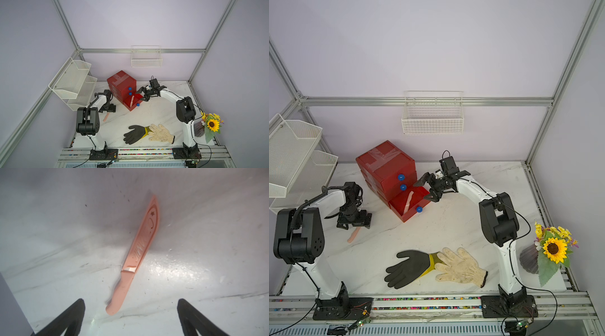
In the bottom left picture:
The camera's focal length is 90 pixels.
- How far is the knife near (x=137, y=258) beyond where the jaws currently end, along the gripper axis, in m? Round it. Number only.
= 0.04
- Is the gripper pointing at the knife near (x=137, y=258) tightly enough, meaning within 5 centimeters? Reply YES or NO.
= YES
